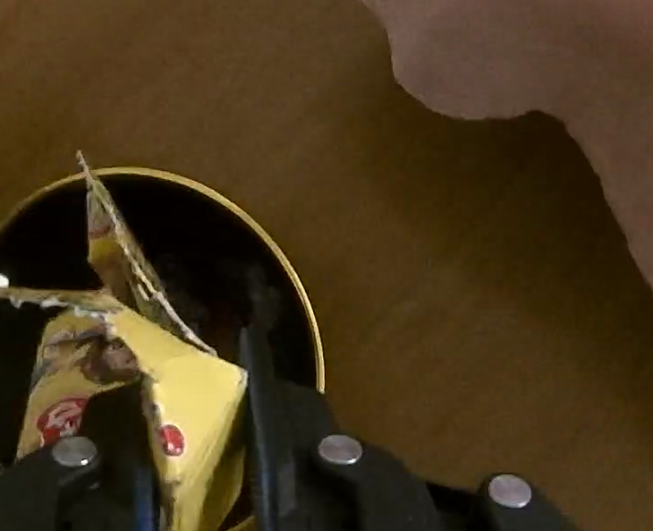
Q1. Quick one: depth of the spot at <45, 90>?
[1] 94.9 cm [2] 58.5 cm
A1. 2

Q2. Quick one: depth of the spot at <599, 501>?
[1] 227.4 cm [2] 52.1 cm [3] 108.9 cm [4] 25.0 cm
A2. 2

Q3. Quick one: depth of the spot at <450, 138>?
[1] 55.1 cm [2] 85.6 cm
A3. 1

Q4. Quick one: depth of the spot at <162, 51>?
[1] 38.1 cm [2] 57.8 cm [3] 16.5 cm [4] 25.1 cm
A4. 2

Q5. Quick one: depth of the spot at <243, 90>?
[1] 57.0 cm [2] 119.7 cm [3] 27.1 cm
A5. 1

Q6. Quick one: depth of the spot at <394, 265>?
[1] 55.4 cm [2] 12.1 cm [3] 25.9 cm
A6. 1

